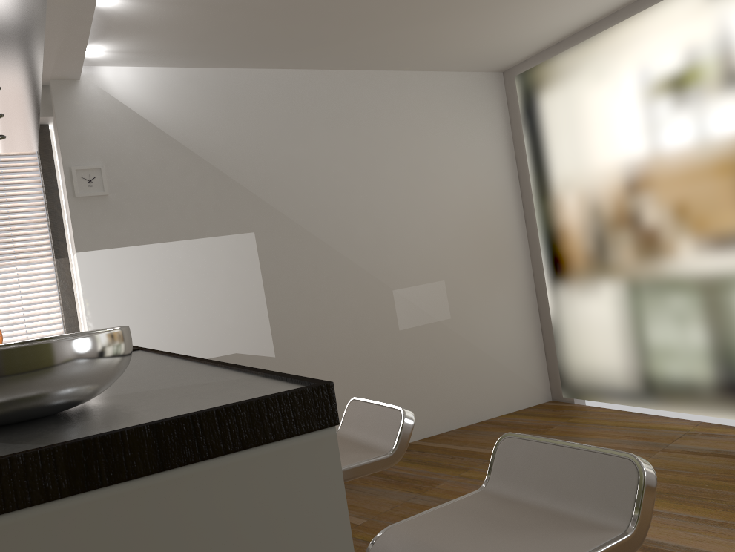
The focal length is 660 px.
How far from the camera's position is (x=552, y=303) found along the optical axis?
5259 mm

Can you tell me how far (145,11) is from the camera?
132 inches

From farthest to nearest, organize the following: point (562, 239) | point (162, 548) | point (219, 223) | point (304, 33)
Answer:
point (562, 239)
point (219, 223)
point (304, 33)
point (162, 548)

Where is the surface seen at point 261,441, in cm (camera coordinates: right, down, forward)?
(-12, 19, 76)

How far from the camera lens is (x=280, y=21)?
374 centimetres

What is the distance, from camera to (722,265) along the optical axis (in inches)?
155

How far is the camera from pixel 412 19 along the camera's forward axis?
157 inches

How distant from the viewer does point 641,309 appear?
4.51 m

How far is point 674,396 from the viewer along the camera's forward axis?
14.3 feet

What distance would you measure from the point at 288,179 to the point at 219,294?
93 centimetres

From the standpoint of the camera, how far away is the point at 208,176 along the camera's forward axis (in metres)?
4.26

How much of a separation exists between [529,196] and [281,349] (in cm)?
241

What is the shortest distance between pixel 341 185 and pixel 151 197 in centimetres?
131

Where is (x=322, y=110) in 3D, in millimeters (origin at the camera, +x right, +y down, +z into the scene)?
(-321, -1175, 4664)

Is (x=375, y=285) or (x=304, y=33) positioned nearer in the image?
(x=304, y=33)

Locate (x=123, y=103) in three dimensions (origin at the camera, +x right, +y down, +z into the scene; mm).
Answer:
(-1499, -1059, 4048)

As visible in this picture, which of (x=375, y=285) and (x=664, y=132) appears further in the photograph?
(x=375, y=285)

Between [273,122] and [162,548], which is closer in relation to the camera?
[162,548]

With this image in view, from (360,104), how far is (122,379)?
386 cm

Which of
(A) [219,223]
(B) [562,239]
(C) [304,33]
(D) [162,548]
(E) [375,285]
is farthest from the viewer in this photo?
(B) [562,239]

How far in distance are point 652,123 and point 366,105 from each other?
196cm

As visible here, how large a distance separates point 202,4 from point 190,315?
72.1 inches

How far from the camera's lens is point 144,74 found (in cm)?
412
